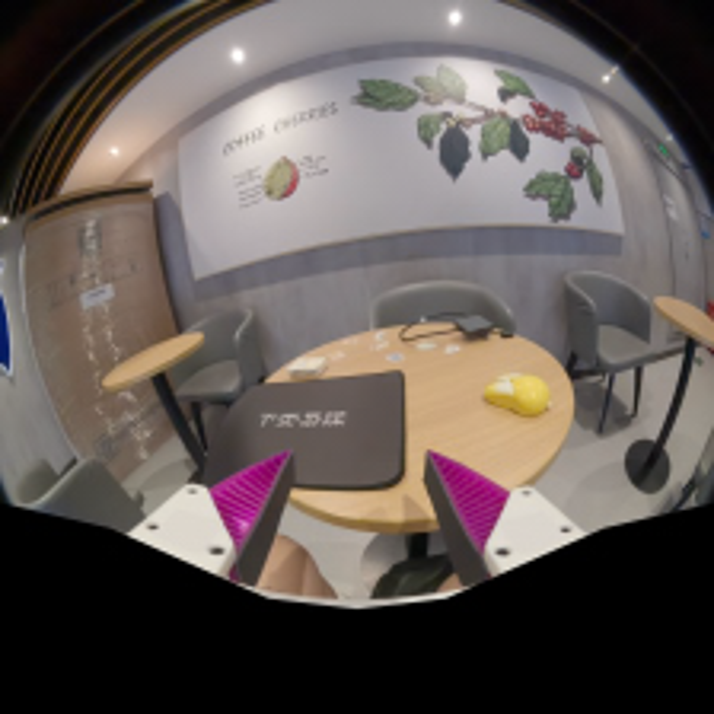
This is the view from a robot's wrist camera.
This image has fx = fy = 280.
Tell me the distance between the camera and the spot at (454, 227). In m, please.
I'd estimate 1.30 metres.
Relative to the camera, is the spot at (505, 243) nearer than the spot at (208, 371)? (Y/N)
Y.
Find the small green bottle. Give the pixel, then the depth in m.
The camera can't see the small green bottle from here.
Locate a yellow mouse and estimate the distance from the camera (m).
(517, 393), 0.31 metres
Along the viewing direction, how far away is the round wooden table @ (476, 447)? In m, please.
I'd estimate 0.28 metres.
